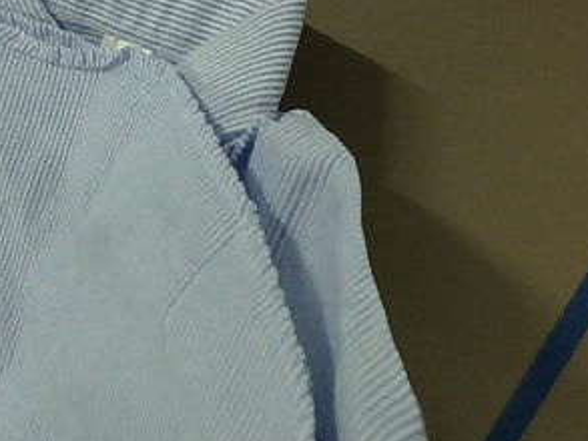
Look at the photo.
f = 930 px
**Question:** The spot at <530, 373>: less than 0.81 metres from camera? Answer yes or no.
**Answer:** Yes.

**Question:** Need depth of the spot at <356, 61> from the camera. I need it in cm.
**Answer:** The depth is 34 centimetres.

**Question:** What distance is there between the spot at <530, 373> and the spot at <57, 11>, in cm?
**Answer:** About 22 centimetres.

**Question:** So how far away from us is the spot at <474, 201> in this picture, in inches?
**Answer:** Somewhere near 13 inches.

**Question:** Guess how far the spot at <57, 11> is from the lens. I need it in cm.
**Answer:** The depth is 36 centimetres.

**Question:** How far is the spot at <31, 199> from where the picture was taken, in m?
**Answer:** It's about 0.34 metres away.

